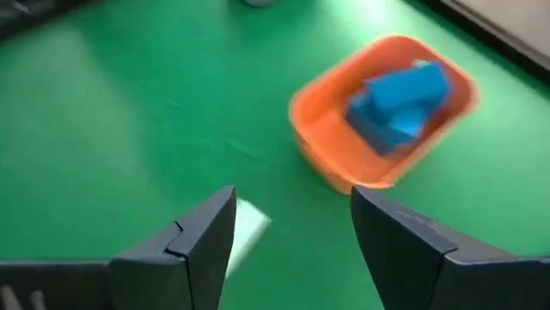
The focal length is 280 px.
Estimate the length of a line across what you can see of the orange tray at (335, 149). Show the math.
Physical size ≈ 10.6 cm
Opposite edges: (337, 66), (423, 154)
Size in pixels = √((423 − 337)² + (154 − 66)²) = 123 px
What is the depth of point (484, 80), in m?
0.315
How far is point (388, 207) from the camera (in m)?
0.086
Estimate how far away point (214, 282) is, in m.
0.077
